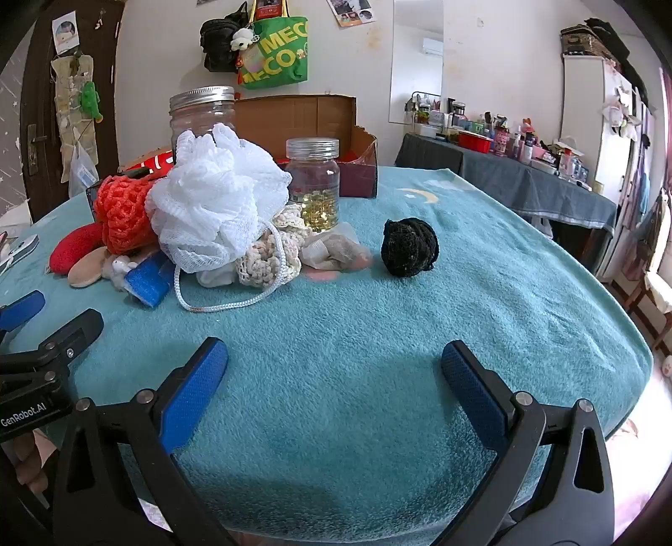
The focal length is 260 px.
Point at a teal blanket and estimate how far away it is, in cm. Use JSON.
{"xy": [334, 431], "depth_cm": 8.0}
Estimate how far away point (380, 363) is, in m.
0.107
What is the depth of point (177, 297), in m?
0.131
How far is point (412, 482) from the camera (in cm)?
6.2
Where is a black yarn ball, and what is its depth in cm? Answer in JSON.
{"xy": [409, 251], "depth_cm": 14.7}
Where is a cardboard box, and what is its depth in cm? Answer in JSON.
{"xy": [267, 122], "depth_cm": 46.1}
